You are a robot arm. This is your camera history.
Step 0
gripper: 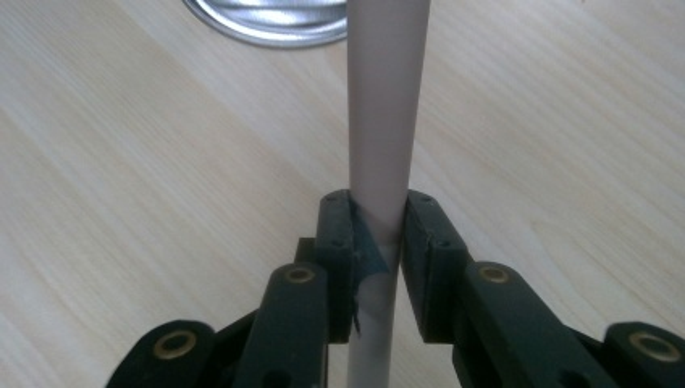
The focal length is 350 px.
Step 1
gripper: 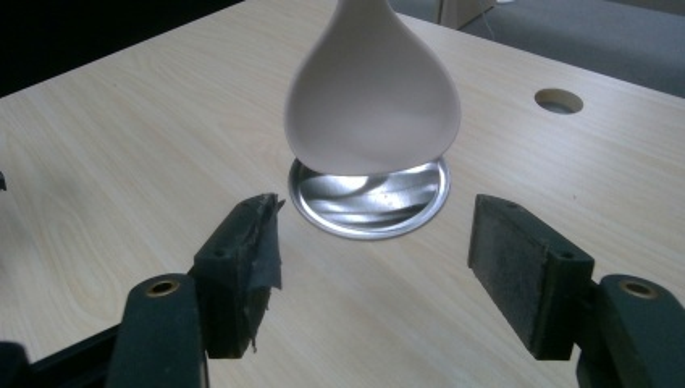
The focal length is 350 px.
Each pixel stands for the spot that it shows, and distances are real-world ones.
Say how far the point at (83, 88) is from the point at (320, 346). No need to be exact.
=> Approx. 47 cm
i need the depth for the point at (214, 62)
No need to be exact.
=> Approx. 48 cm
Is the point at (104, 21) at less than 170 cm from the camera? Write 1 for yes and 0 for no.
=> 1
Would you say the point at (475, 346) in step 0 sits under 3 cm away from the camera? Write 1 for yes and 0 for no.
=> 0
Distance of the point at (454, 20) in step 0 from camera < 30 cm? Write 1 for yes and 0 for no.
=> 1
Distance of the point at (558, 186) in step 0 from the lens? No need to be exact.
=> Approx. 18 cm
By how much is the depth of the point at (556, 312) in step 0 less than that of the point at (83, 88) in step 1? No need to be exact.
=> 29 cm
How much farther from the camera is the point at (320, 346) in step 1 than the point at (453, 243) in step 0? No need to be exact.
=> 16 cm
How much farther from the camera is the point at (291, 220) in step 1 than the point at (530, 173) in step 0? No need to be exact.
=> 12 cm
